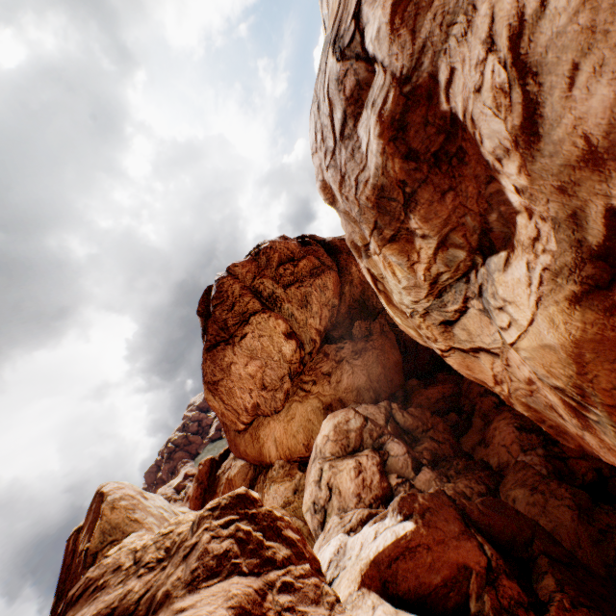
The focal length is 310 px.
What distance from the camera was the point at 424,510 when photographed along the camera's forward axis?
1381cm

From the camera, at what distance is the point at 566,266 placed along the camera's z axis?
650 cm

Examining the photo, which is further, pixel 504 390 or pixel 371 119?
pixel 504 390

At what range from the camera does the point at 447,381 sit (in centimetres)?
3825

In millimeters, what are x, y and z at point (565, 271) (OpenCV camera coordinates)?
(5466, -766, 6539)

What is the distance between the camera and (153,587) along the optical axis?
1361 centimetres

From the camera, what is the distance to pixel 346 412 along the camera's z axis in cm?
2752

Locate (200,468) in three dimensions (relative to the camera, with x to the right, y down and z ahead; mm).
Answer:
(-14319, 21382, 41094)

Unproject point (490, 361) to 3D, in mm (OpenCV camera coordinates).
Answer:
(6482, 1898, 10945)

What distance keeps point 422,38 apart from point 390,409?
29.3 metres

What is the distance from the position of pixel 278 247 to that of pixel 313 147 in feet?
57.0

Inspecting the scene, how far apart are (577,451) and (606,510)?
17.4 ft

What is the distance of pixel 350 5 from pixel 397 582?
836 inches

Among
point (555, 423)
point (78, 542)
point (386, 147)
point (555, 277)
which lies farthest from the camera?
point (78, 542)

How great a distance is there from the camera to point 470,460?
25688 mm

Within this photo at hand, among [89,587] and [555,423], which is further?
[89,587]

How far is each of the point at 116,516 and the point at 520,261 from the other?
34.8 meters

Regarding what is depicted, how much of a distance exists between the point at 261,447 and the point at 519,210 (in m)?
33.6

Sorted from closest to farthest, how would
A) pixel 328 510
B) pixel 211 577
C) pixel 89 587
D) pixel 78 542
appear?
pixel 211 577 < pixel 89 587 < pixel 328 510 < pixel 78 542

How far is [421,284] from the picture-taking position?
13125 mm

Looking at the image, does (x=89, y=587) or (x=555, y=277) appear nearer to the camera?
(x=555, y=277)

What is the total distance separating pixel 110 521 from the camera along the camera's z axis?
86.6ft

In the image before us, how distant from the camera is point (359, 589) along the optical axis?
492 inches
